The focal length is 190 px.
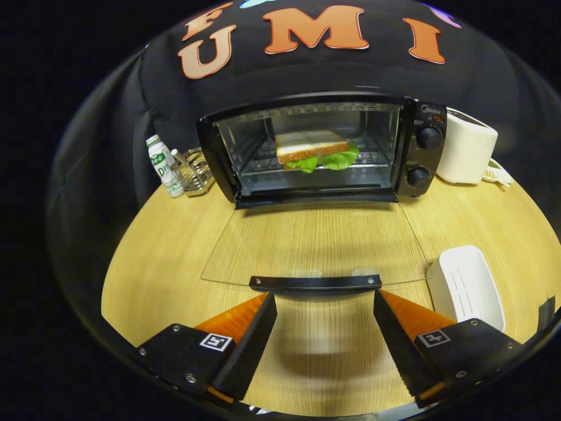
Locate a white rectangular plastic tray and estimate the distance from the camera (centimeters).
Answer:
(464, 283), 10.6 centimeters

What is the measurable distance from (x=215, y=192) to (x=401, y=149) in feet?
1.216

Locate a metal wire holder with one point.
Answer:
(196, 171)

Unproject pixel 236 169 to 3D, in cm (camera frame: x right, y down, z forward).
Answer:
(-7.1, -7.3, 28.9)

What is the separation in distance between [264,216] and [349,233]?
13.9cm

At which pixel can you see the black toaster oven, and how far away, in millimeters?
[426,155], 188 millimeters

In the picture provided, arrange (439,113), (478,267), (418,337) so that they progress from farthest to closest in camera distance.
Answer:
1. (439,113)
2. (478,267)
3. (418,337)

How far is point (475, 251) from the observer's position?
12.2 centimetres

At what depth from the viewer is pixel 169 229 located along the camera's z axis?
0.359m

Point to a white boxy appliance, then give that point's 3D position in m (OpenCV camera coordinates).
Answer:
(467,149), at (0.323, -0.137, 0.200)

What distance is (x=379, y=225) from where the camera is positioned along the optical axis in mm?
245

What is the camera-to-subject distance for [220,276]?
243 millimetres

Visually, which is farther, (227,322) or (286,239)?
(286,239)

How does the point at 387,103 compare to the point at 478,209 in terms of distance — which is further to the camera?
the point at 478,209

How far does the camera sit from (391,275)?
18.3 cm

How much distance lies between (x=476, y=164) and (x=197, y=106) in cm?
96.2

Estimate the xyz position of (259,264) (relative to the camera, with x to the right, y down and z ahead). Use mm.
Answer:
(-31, 80, 245)

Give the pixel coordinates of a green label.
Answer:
(162, 165)

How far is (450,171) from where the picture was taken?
254 millimetres

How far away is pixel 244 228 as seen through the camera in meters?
0.304

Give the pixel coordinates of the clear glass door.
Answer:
(315, 246)

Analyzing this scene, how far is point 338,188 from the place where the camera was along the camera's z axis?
0.903 ft

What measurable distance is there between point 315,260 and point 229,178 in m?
0.183
